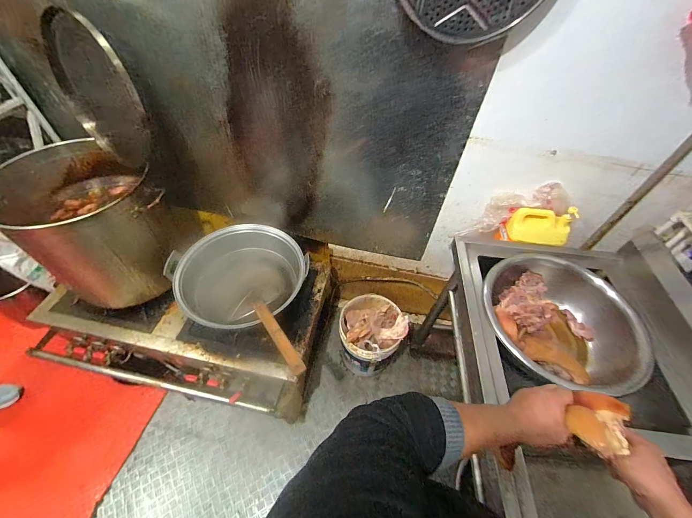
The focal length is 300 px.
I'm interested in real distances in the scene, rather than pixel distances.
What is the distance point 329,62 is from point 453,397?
149.7 centimetres

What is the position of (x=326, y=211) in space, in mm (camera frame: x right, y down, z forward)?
(-88, -219, 1385)

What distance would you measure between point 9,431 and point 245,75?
6.127ft

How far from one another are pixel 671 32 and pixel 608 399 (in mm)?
848

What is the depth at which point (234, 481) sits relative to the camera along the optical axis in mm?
1262

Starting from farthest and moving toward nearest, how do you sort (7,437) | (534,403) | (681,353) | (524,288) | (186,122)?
1. (7,437)
2. (186,122)
3. (524,288)
4. (681,353)
5. (534,403)

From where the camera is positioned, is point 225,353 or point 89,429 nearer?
point 225,353

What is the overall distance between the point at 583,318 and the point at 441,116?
793mm

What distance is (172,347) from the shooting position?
120.3cm

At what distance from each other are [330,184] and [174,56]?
0.672m

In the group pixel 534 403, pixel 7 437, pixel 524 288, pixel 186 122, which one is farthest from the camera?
pixel 7 437

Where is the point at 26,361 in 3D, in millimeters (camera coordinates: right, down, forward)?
(-1567, 503, 1470)

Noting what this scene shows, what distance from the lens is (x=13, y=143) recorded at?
1329 millimetres

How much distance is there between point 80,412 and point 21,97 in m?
1.402

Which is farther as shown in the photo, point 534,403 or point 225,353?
point 225,353

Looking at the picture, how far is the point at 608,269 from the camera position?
967 mm

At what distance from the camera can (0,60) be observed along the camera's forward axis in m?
1.049

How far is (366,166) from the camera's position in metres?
1.153

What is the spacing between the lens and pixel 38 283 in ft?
4.558

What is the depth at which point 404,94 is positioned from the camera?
2.912ft

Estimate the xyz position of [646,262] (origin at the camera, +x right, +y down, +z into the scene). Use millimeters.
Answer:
(895, 10, 892)

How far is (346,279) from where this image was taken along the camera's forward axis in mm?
1645

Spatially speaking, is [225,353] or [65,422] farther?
[65,422]
